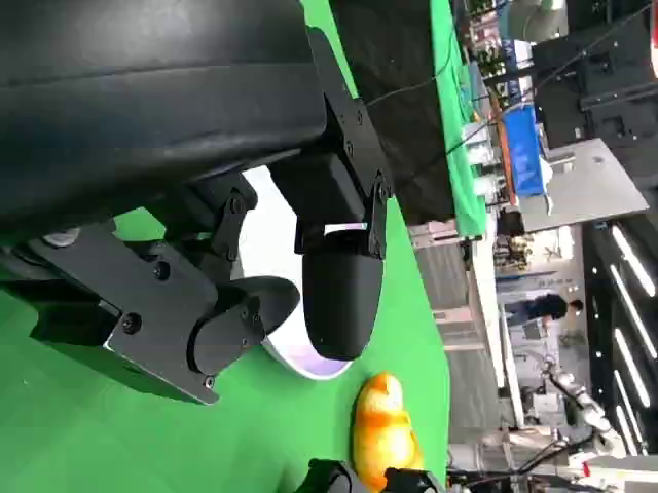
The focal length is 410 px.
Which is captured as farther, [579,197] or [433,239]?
[579,197]

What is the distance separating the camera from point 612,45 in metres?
2.05

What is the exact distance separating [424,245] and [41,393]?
1.10 m

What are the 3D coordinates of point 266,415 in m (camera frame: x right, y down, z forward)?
(-0.042, 0.106, 0.254)

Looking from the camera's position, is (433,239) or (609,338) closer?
(433,239)

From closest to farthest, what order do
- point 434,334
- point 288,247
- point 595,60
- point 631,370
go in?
point 288,247
point 434,334
point 595,60
point 631,370

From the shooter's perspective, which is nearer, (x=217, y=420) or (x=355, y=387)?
(x=217, y=420)

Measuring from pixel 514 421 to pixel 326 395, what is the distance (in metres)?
2.65

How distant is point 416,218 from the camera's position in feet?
3.72

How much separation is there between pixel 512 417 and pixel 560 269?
3317 millimetres

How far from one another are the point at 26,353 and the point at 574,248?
5.95 metres

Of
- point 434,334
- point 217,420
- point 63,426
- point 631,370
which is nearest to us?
point 63,426

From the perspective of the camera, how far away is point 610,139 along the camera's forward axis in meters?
2.03

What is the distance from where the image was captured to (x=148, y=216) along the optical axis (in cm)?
19.5

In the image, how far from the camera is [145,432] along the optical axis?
17.5 centimetres

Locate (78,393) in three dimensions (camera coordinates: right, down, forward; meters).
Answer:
(-0.096, 0.055, 0.151)

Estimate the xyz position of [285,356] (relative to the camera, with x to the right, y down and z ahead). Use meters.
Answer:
(-0.028, 0.063, 0.233)

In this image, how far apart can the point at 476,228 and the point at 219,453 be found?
987 millimetres

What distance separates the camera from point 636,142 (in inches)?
77.93

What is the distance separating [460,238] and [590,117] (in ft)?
4.94

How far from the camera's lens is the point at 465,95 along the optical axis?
3.703ft

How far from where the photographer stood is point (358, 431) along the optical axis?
0.35 m

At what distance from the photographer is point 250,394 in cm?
24.3
